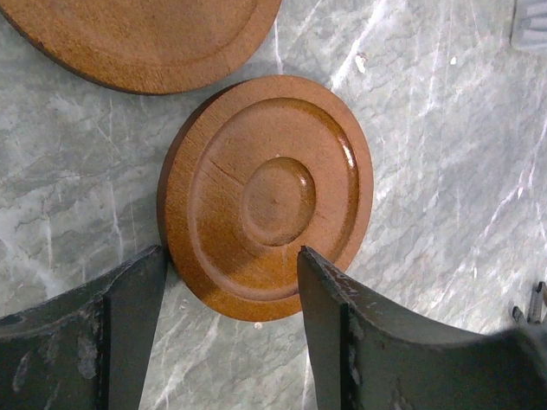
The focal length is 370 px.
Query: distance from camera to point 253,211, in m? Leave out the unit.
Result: 0.164
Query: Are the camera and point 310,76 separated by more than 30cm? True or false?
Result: false
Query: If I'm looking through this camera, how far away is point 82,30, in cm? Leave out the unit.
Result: 11.3
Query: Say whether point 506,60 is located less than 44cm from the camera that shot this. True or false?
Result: true
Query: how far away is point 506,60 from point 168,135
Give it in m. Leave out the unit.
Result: 0.241
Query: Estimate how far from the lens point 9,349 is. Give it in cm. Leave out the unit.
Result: 5.0
